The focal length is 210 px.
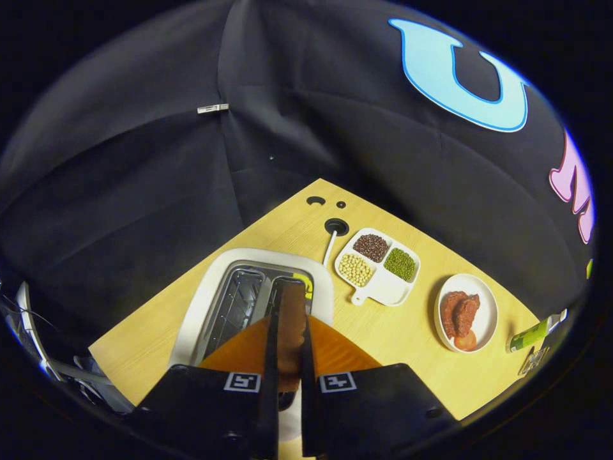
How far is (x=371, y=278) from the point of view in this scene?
0.359 m

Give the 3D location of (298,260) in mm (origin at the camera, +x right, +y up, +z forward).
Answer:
(-8, -34, 200)

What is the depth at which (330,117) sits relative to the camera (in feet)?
1.598

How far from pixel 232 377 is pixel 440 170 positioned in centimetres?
53.7

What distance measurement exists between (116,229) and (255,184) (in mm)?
568

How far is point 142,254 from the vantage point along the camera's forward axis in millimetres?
575

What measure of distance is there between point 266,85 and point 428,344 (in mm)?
852

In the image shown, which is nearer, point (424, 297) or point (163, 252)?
point (424, 297)

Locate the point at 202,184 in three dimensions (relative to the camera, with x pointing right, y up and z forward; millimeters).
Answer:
(-365, 188, 665)

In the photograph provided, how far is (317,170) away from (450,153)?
413 mm

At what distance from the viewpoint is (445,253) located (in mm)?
440

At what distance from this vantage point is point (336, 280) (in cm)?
36.9

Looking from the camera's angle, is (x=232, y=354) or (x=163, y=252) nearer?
(x=232, y=354)

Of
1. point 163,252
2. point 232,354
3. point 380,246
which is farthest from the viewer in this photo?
point 163,252

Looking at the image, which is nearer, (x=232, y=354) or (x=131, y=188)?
(x=232, y=354)

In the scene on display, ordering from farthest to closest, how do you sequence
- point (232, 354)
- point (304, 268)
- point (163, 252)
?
point (163, 252), point (304, 268), point (232, 354)

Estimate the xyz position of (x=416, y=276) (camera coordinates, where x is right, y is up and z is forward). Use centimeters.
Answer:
(21.9, -10.2, 36.7)

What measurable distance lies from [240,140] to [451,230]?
75.0 centimetres

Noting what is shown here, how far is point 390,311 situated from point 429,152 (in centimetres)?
40.0

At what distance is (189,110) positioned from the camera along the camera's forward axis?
47.5 centimetres

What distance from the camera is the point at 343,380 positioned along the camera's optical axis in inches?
2.34

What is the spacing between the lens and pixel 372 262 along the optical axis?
387 millimetres

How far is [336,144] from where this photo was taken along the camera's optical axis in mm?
541
